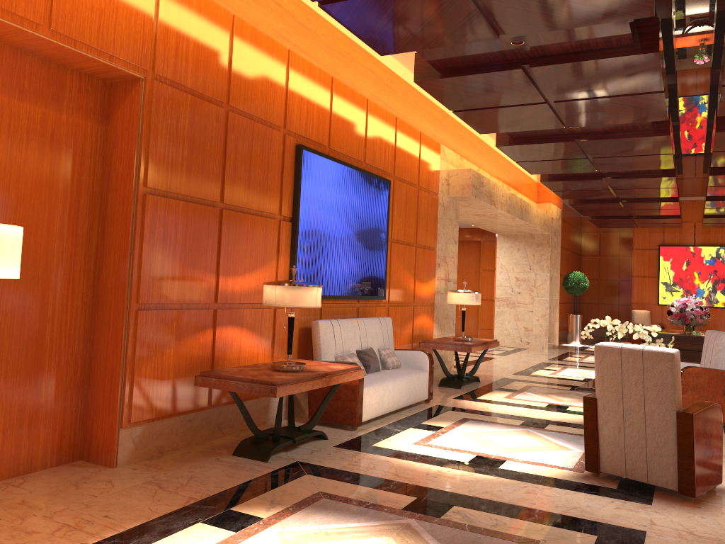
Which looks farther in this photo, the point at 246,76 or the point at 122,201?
the point at 246,76

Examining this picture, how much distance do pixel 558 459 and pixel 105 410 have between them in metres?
3.37

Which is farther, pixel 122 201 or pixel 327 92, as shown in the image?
pixel 327 92

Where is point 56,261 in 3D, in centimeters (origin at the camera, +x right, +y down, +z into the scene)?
(-201, 9, 412)

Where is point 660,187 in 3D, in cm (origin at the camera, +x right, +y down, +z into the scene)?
(531, -106, 1119)

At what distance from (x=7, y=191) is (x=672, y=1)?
600cm

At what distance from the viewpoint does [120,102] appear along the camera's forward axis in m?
4.39

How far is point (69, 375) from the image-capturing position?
13.8ft

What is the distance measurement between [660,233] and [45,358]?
17771 millimetres

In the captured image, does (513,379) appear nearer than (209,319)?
No

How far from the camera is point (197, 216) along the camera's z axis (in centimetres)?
476

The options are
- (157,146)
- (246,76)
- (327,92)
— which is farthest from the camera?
(327,92)

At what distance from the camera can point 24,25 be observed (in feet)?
11.6

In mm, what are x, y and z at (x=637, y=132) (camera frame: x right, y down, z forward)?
(3431, -1431, 7826)

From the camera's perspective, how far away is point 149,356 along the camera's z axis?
4345mm

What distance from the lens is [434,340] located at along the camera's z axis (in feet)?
27.4

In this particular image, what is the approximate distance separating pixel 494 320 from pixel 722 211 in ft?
18.4

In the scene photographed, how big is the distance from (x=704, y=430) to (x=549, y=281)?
36.6ft

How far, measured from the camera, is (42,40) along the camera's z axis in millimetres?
3706

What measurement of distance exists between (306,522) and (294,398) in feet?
8.85

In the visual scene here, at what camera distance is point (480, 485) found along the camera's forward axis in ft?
13.6

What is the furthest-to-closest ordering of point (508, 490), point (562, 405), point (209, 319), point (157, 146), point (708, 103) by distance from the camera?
point (708, 103) → point (562, 405) → point (209, 319) → point (157, 146) → point (508, 490)

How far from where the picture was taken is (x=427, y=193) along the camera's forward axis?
8858mm
